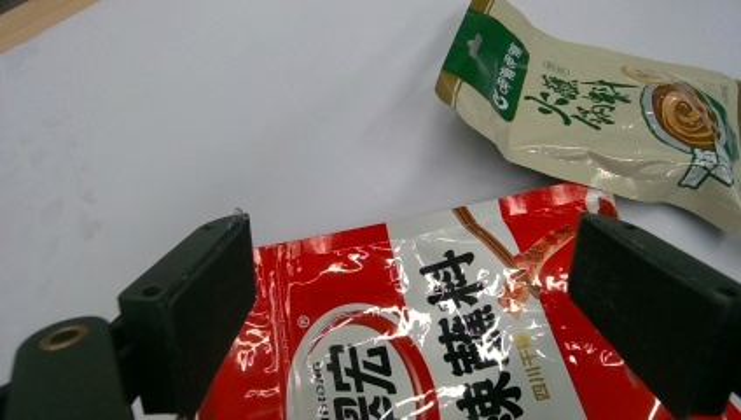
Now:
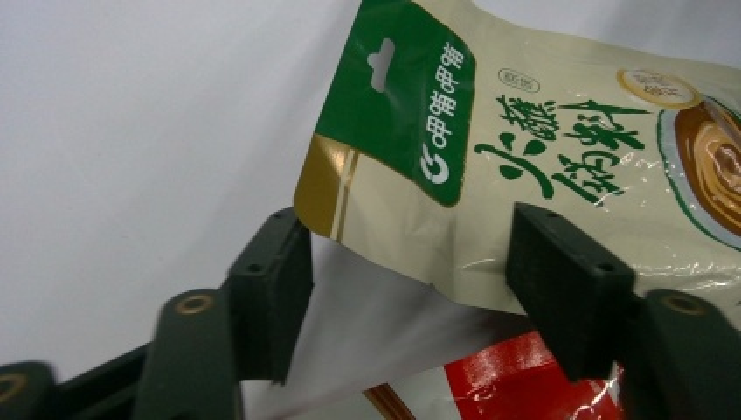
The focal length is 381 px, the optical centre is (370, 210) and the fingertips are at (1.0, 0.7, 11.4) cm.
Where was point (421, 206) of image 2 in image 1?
[492, 114]
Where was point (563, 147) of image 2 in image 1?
[580, 103]
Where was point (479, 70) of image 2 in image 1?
[531, 60]
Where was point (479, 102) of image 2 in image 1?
[529, 76]
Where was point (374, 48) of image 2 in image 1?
[471, 37]
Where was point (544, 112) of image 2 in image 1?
[570, 86]
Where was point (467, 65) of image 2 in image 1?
[523, 56]
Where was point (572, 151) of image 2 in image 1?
[585, 105]
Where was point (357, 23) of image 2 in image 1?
[462, 25]
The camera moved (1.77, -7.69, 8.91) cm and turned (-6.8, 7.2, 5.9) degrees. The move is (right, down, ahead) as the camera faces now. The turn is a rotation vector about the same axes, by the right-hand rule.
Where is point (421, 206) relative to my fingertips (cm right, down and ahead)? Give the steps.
In image 1: (492, 114)
Lens distortion: small
Corrected for the turn = (492, 114) rotated by (6.8, -7.2, -5.9) degrees = (432, 58)
Disparity in y = 58 - 206 = -148 px
Pixels from centre = 58 - 210 = -152 px
Depth = (focal length × move down - pixels from centre × move ahead) / disparity = (381 × (-7.69) - (-152) × 8.91) / (-148) = (-2929.89 - (-1354.32)) / (-148) = -1575.57 / (-148) = 10.6 cm
Right of the camera = (x - centre x) × depth / focal length = (421 - 370) × 10.6 / 381 = 1.4 cm
Down from the camera = (y - centre y) × depth / focal length = (206 - 210) × 10.6 / 381 = -0.1 cm
From the fingertips = (right, down, depth) - fingertips = (1.4, -0.1, 10.6) - (1.0, 0.7, 11.4) = (0.4, -0.8, -0.8) cm
Between the fingers? yes
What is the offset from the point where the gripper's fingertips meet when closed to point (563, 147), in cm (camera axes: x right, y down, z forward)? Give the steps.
In image 1: (580, 103)
Lens distortion: small
Corrected for the turn = (580, 103) rotated by (6.8, -7.2, -5.9) degrees = (515, 41)
Disparity in y = 41 - 147 = -106 px
Pixels from centre = 41 - 210 = -169 px
Depth = (focal length × move down - pixels from centre × move ahead) / disparity = (381 × (-7.69) - (-169) × 8.91) / (-106) = (-2929.89 - (-1505.79)) / (-106) = -1424.1 / (-106) = 13.4 cm
Right of the camera = (x - centre x) × depth / focal length = (563 - 370) × 13.4 / 381 = 6.8 cm
Down from the camera = (y - centre y) × depth / focal length = (147 - 210) × 13.4 / 381 = -2.2 cm
From the fingertips = (right, down, depth) - fingertips = (6.8, -2.2, 13.4) - (1.0, 0.7, 11.4) = (5.8, -2.9, 2.0) cm
Between the fingers? no
